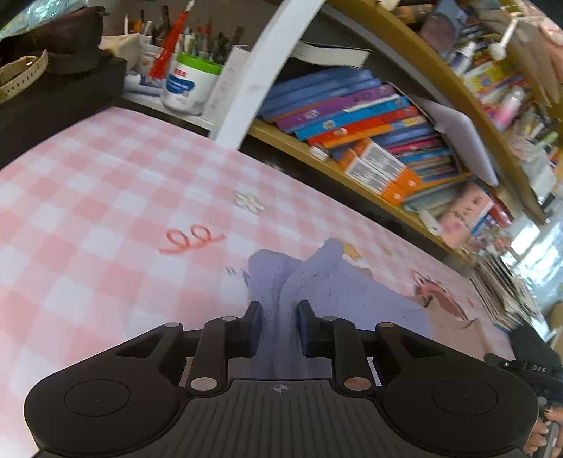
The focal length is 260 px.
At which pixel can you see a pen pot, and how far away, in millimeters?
(187, 85), 365 millimeters

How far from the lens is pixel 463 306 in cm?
44.0

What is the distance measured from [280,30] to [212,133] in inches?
7.83

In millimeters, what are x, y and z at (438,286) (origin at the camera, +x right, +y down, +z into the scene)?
(299, 82, 435)

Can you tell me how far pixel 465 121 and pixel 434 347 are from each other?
45.9 cm

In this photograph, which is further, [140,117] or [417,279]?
[417,279]

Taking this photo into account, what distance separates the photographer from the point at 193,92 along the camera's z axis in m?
0.379

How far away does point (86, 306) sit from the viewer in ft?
0.384

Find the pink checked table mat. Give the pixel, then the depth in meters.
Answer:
[106,197], 0.183 meters

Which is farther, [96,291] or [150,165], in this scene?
[150,165]

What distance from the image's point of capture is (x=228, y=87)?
0.384 metres

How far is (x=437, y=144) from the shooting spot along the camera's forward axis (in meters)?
0.480

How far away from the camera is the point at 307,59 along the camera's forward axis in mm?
343

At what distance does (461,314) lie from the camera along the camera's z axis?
404mm

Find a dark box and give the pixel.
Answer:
(53, 95)

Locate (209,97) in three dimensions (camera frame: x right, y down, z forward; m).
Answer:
(-0.127, -0.258, 0.401)

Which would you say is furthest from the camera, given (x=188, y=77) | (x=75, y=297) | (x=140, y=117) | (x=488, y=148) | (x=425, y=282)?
(x=488, y=148)

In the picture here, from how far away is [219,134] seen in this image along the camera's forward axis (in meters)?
0.374

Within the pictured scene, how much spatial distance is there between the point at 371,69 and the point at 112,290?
562mm

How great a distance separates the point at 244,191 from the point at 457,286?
0.532 m
